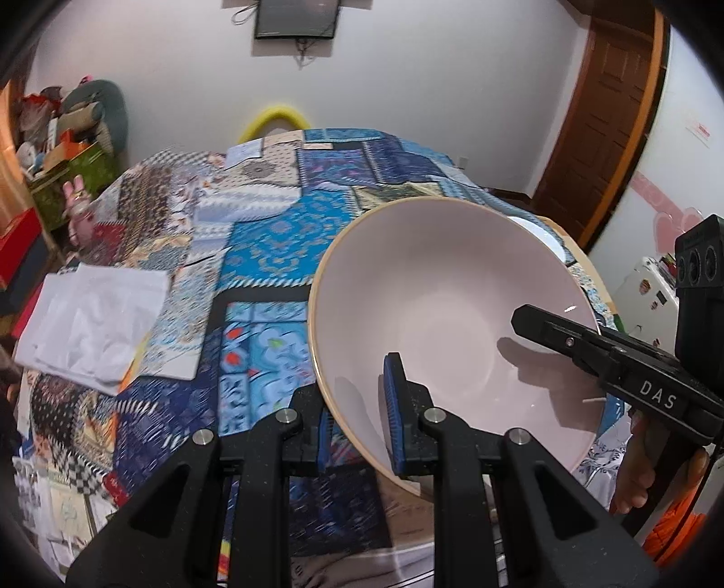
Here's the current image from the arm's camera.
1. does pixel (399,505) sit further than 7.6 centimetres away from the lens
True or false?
True.
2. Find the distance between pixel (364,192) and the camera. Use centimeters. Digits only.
54.4
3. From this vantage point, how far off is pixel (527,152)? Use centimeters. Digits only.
180.2
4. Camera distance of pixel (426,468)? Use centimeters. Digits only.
6.4
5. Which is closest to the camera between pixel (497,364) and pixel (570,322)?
pixel (570,322)
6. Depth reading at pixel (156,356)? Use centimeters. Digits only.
25.0
